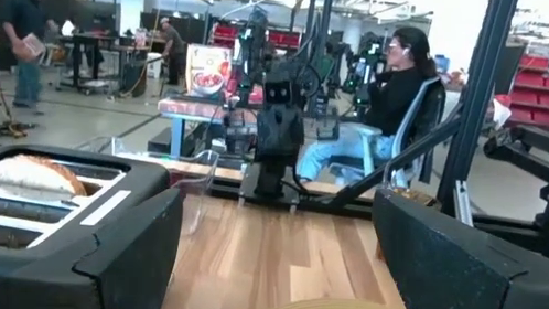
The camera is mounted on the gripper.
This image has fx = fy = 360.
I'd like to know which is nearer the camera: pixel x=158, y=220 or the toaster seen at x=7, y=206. pixel x=158, y=220
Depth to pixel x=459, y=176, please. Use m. approx. 0.722 m
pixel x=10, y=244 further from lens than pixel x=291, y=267 no
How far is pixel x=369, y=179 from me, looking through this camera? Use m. approx. 0.739 m
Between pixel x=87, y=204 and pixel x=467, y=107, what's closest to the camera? pixel x=87, y=204
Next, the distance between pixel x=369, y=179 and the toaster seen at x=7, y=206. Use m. approx. 0.610 m
